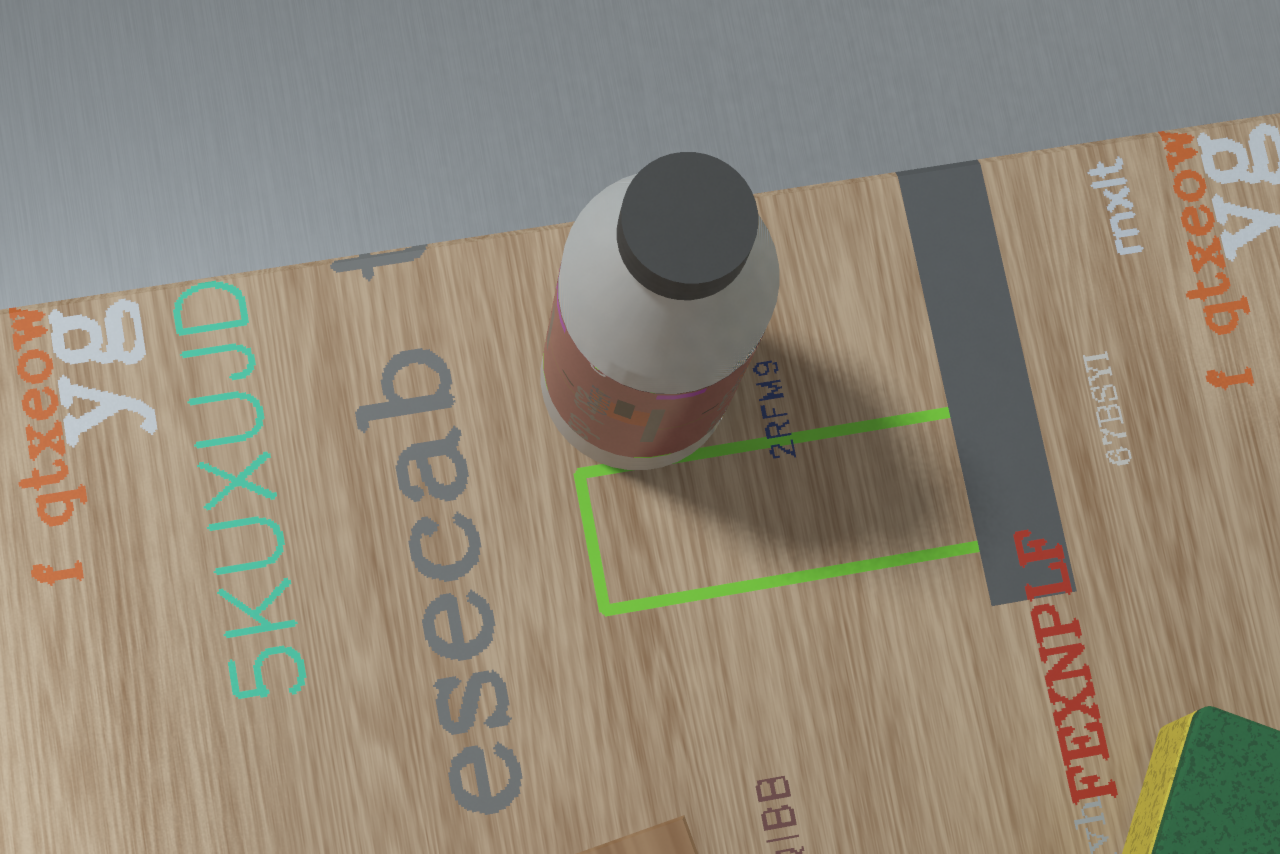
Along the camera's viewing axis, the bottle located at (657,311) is 60.5 centimetres out.
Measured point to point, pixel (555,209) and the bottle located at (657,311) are 106.5 centimetres apart.
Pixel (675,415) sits 65.8 centimetres from the camera.
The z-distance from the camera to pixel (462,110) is 167.3 centimetres.
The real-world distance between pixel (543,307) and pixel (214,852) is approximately 16.6 centimetres.
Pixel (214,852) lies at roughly 68.3 centimetres from the camera.
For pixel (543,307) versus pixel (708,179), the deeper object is pixel (543,307).
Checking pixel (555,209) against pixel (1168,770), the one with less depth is pixel (1168,770).
